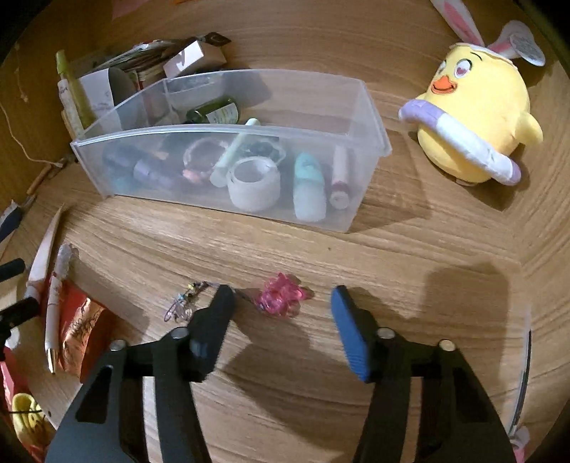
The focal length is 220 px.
which nearer the spot at pixel x=325, y=223 vs the spot at pixel x=259, y=151	spot at pixel x=259, y=151
the spot at pixel x=173, y=182 range from camera (millimetres)	149
depth difference (the spot at pixel x=154, y=186 farther than the spot at pixel x=302, y=146) (millimetres)	56
sensor-to-spot at pixel x=373, y=108 distance (millimetres)	125
range the spot at pixel x=259, y=151 to the spot at pixel x=302, y=146 (millimetres)	24
camera range to the spot at pixel x=229, y=360 (millimetres)	104
